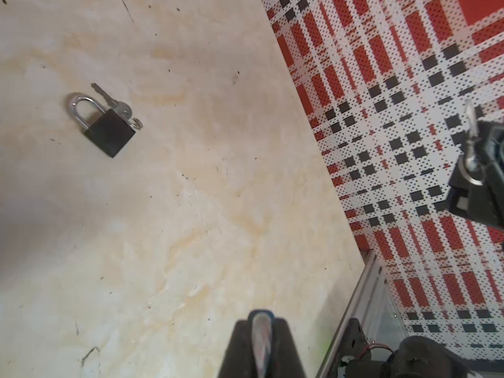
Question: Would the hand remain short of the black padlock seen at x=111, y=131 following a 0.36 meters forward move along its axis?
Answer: no

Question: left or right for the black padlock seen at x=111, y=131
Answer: left

